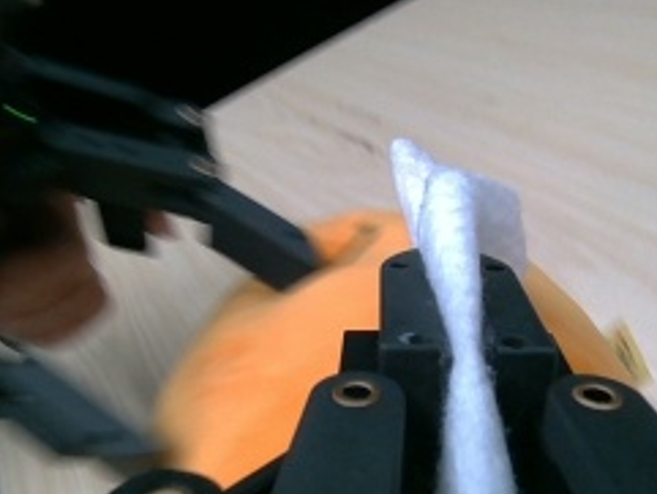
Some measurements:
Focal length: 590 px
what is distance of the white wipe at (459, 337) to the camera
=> Roughly 0.084 m
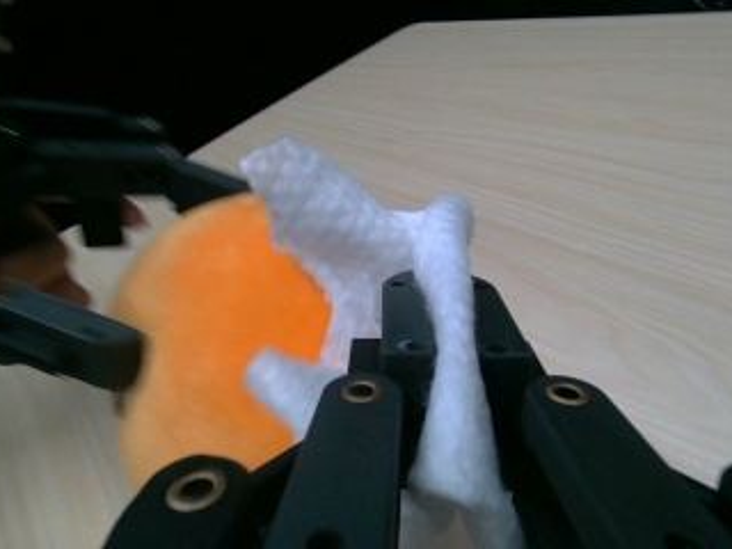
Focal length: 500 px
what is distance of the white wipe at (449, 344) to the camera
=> Roughly 0.080 m
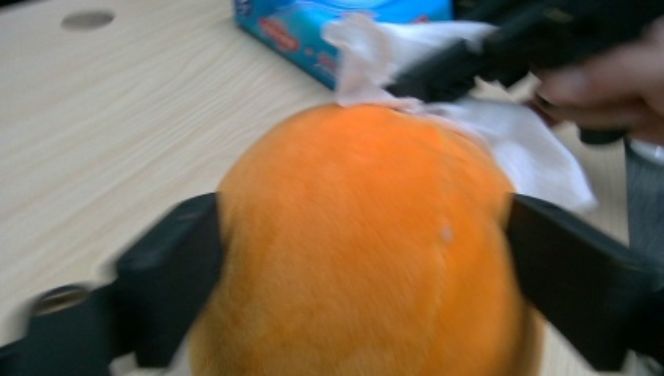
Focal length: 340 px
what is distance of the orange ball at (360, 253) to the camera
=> Roughly 0.081 m
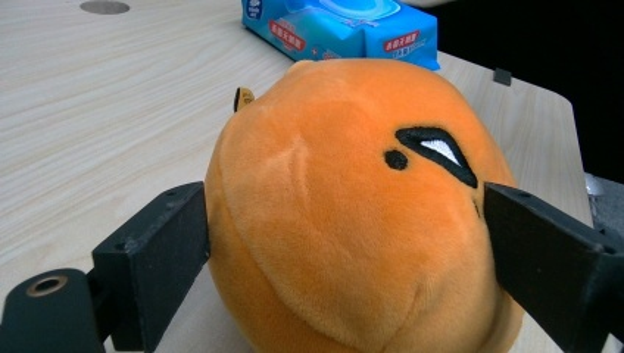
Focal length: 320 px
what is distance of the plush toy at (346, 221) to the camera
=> Roughly 0.075 m
